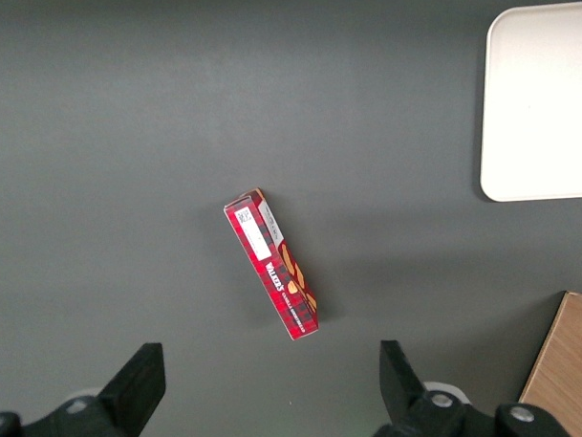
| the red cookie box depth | 51.4 centimeters |
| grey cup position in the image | Grey cup not found |
